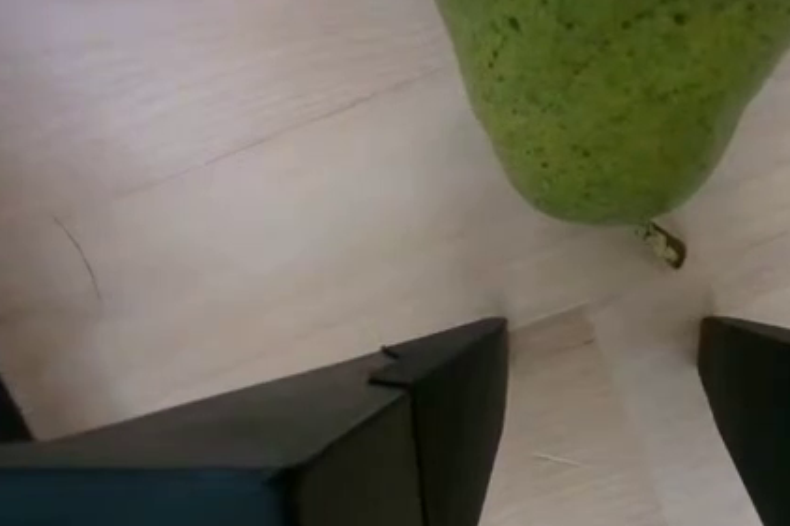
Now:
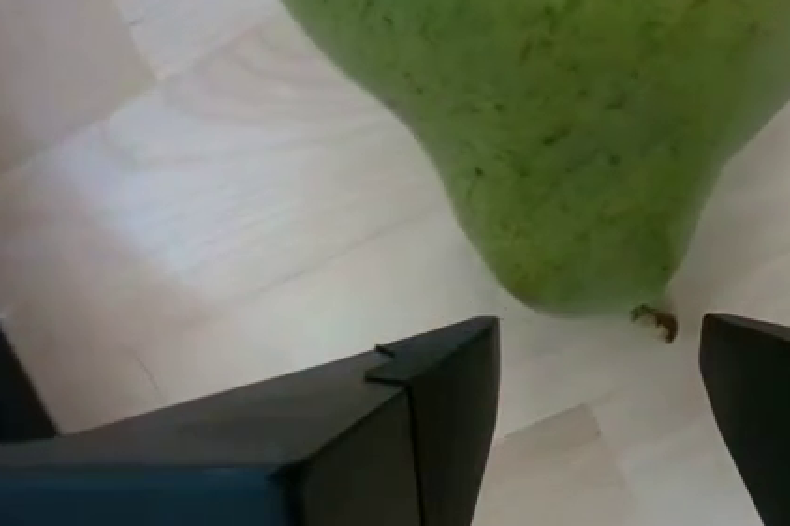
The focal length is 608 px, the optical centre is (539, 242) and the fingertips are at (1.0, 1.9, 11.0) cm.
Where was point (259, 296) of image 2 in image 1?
[219, 162]
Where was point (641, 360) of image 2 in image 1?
[646, 273]
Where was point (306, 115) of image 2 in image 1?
out of view
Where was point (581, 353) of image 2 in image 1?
[586, 256]
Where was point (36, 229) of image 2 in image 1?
out of view
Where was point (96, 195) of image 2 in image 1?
[19, 27]
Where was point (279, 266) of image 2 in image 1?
[246, 129]
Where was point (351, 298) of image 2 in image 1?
[329, 172]
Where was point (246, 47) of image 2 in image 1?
out of view
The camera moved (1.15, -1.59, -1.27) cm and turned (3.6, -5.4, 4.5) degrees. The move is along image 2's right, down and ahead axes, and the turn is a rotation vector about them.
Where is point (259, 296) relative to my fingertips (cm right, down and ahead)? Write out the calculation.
Match in image 1: (219, 162)
Lens distortion: small
Without the rotation = (219, 162) rotated by (-3.6, 5.4, -4.5) degrees = (287, 225)
Shift in y = 225 - 296 = -71 px
Pixels from centre = 225 - 242 = -17 px
Depth = (focal length * move down - pixels from centre * move ahead) / shift = (608 * (-1.59) - (-17) * (-1.27)) / (-71) = (-966.72 - 21.59) / (-71) = -988.31 / (-71) = 13.9 cm
Right of the camera = (x - centre x) * depth / focal length = (259 - 539) * 13.9 / 608 = -6.4 cm
Down from the camera = (y - centre y) * depth / focal length = (296 - 242) * 13.9 / 608 = 1.2 cm
Offset = (right, down, depth) - fingertips = (-6.4, 1.2, 13.9) - (1.0, 1.9, 11.0) = (-7.4, -0.7, 2.9) cm
Would closing now pinch that exact spot? no
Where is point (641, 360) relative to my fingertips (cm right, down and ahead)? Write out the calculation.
Match in image 1: (646, 273)
Lens distortion: small
Without the rotation = (646, 273) rotated by (-3.6, 5.4, -4.5) degrees = (711, 302)
Shift in x = 711 - 641 = 70 px
Pixels from centre = 711 - 539 = 172 px
Depth = (focal length * move right - pixels from centre * move ahead) / shift = (608 * 1.15 - 172 * (-1.27)) / 70 = (699.2 - (-218.44)) / 70 = 917.64 / 70 = 13.1 cm
Right of the camera = (x - centre x) * depth / focal length = (641 - 539) * 13.1 / 608 = 2.2 cm
Down from the camera = (y - centre y) * depth / focal length = (360 - 242) * 13.1 / 608 = 2.5 cm
Offset = (right, down, depth) - fingertips = (2.2, 2.5, 13.1) - (1.0, 1.9, 11.0) = (1.2, 0.6, 2.1) cm
Would closing now pinch that exact spot? no
